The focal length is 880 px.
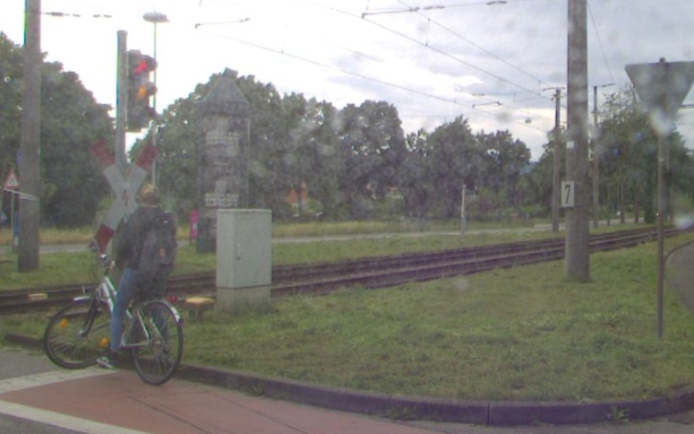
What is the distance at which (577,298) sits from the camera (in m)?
14.0

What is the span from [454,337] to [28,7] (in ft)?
46.5

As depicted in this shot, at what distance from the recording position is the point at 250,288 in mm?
11830

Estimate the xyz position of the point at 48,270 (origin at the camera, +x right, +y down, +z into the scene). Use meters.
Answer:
(-6.40, 1.10, 19.89)

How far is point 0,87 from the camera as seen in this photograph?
2293 inches

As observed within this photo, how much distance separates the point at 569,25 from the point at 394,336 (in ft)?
34.9

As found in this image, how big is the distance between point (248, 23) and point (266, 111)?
5539 cm

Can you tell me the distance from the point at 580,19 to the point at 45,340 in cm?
1277

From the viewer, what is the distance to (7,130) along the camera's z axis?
57.2 meters

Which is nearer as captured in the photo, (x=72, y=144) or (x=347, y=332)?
(x=347, y=332)

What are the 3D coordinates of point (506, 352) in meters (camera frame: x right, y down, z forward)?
(1.55, 1.25, 8.35)

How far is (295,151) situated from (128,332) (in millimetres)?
66655

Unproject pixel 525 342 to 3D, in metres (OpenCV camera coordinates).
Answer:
(1.85, 1.23, 8.94)

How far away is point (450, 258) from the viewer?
28842 millimetres

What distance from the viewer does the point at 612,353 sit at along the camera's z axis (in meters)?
8.19

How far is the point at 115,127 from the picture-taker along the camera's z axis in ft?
210

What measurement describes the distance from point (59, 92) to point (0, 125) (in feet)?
15.9

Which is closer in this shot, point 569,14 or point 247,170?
point 569,14

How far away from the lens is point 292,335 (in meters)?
9.33

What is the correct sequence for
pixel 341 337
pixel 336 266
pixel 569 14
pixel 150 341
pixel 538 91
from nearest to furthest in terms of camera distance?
pixel 150 341
pixel 341 337
pixel 569 14
pixel 336 266
pixel 538 91

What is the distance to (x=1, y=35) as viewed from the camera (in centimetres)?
6090

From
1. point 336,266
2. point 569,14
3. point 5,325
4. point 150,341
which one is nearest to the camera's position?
point 150,341

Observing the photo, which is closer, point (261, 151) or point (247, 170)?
point (247, 170)
